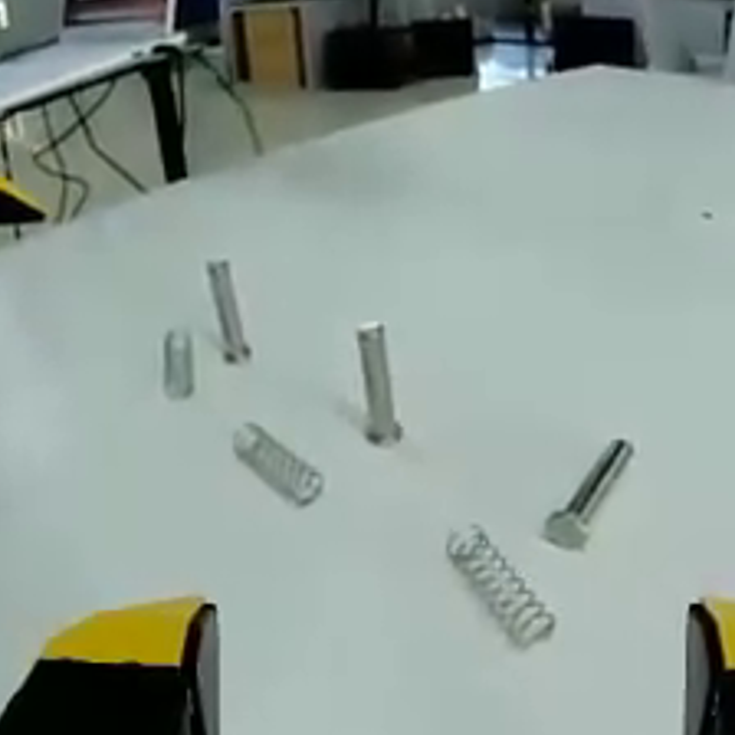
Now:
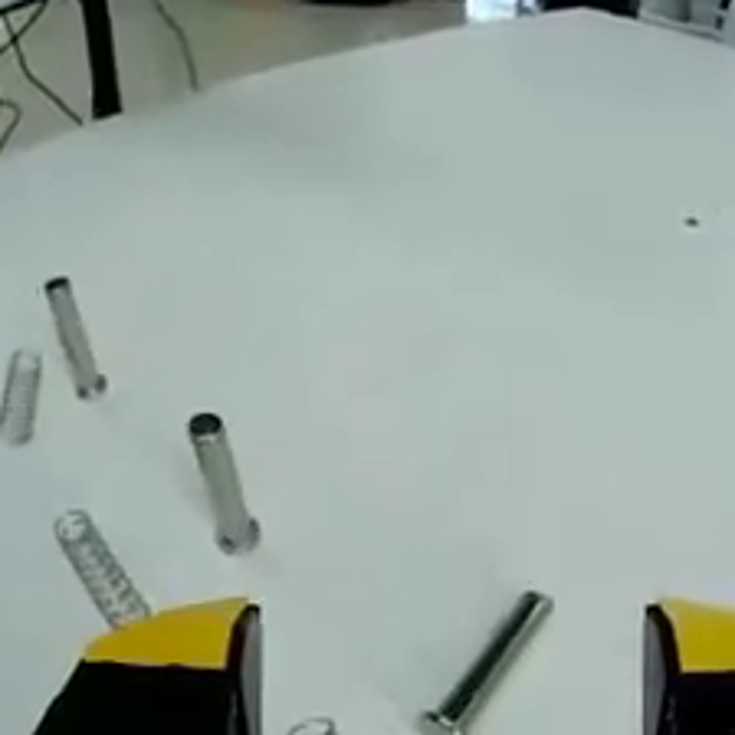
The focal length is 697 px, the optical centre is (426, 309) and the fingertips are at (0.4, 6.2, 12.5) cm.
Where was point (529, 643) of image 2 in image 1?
[623, 469]
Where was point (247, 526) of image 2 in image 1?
[393, 427]
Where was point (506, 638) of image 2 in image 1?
[604, 469]
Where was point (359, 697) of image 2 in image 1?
[497, 517]
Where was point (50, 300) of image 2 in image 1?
[212, 280]
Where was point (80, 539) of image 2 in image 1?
[255, 447]
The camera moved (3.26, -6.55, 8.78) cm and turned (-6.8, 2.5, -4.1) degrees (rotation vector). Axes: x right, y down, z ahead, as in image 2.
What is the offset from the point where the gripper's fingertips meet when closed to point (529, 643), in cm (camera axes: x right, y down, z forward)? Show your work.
In image 1: (623, 469)
Lens distortion: too large to triangulate
Depth ≈ 20.7 cm
Right of the camera ≈ 3.4 cm
Down from the camera ≈ 10.9 cm
Offset = (right, down, depth) − fingertips = (3.4, 10.9, 20.7) − (0.4, 6.2, 12.5) = (3.0, 4.7, 8.2) cm
Is that point where the fingertips would close? no
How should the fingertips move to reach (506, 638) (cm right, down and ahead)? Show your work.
In image 1: (604, 469)
Lens distortion: too large to triangulate
Depth ≈ 20.2 cm
Right of the camera ≈ 2.5 cm
Down from the camera ≈ 10.4 cm
Offset = (right, down, depth) − fingertips = (2.5, 10.4, 20.2) − (0.4, 6.2, 12.5) = (2.1, 4.2, 7.7) cm
Is that point where the fingertips would close? no
